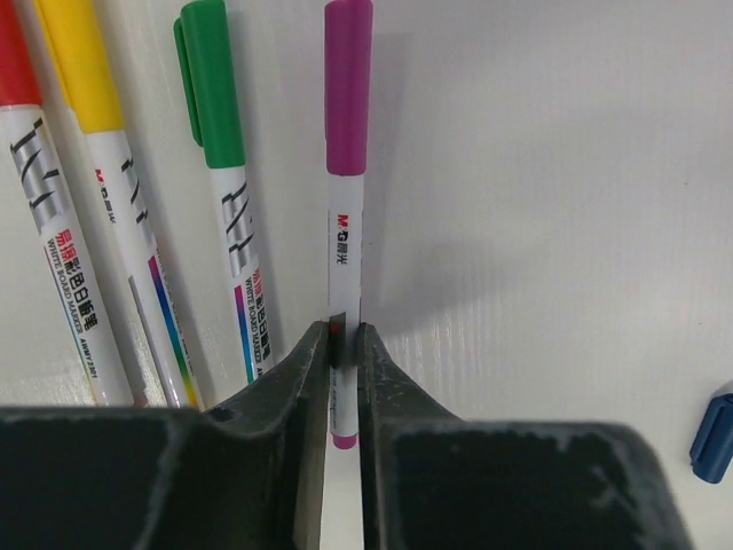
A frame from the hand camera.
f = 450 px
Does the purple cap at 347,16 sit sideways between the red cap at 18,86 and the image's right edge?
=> yes
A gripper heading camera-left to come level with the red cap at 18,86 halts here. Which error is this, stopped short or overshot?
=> stopped short
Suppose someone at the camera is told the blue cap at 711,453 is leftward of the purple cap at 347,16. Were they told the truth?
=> no
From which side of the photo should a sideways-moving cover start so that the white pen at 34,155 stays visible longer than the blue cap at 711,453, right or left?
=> right
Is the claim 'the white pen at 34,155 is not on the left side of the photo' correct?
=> no
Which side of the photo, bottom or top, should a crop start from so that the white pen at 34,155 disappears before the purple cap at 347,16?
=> bottom
